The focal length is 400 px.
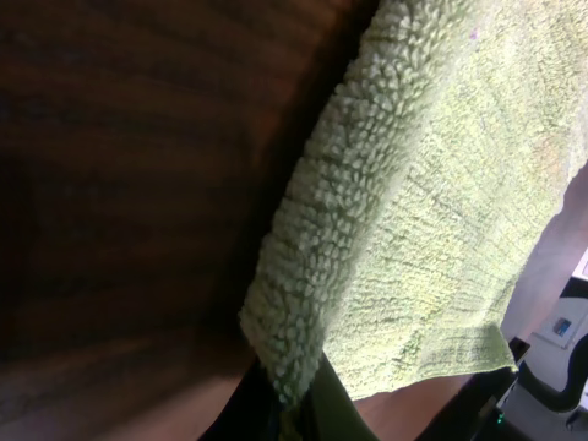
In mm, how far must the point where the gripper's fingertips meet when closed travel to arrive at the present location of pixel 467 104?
89

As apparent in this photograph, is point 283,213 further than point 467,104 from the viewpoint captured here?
No

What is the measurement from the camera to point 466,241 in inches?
6.39

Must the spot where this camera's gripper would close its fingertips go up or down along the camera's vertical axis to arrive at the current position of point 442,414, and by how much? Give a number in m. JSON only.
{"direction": "down", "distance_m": 0.142}

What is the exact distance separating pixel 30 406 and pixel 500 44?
139 millimetres

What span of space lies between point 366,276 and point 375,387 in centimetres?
7.4

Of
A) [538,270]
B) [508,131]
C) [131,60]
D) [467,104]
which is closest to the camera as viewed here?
[131,60]

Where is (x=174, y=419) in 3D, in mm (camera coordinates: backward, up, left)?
(-89, -45, 27)

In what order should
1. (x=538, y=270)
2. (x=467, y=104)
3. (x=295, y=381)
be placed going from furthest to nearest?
(x=538, y=270)
(x=467, y=104)
(x=295, y=381)

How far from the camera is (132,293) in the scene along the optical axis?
0.067 metres

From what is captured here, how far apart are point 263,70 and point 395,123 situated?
0.029 m

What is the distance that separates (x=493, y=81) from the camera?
0.398ft

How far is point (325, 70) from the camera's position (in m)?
0.078

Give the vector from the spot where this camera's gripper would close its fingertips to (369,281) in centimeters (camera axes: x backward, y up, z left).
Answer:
(-2.2, 1.6, -2.5)

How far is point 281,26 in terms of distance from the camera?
0.218 ft

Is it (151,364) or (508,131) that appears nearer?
(151,364)

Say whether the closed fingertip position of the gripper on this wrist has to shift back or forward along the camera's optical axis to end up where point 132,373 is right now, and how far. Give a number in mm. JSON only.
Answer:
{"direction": "back", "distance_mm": 20}

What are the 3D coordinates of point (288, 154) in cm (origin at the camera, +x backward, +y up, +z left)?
(-8.0, 1.3, 0.1)

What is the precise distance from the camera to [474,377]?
412 mm

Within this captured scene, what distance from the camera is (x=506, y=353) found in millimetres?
302

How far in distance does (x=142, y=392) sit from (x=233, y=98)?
6.0 centimetres

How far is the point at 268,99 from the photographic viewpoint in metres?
0.071

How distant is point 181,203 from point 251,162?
0.016 m

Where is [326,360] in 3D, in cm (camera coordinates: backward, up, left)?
(-8.2, -2.9, -0.7)

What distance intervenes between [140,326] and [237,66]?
48 millimetres

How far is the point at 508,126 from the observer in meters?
0.145

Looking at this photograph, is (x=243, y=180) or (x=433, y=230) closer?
(x=243, y=180)
